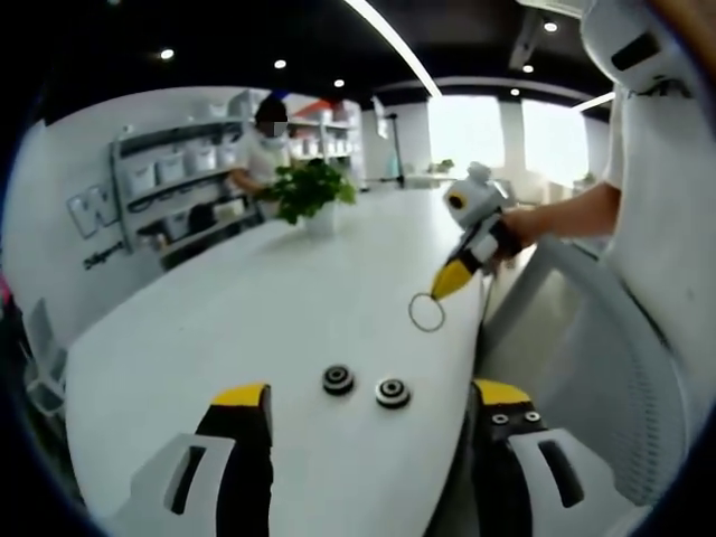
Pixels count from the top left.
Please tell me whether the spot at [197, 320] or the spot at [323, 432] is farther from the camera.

the spot at [197, 320]

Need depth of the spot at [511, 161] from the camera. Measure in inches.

158.0 inches

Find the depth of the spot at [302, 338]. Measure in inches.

15.3 inches

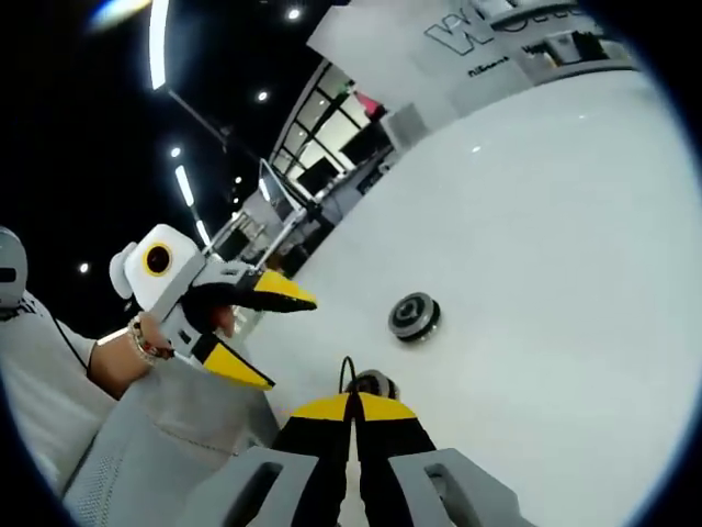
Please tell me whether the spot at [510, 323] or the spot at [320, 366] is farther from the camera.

the spot at [320, 366]

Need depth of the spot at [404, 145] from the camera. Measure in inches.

59.4 inches

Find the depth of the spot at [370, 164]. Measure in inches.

84.4 inches

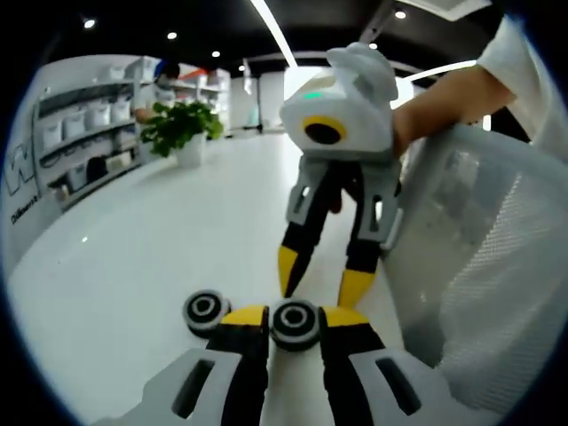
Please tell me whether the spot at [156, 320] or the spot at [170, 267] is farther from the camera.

the spot at [170, 267]

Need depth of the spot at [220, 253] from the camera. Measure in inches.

8.7 inches

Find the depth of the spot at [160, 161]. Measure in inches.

38.6 inches

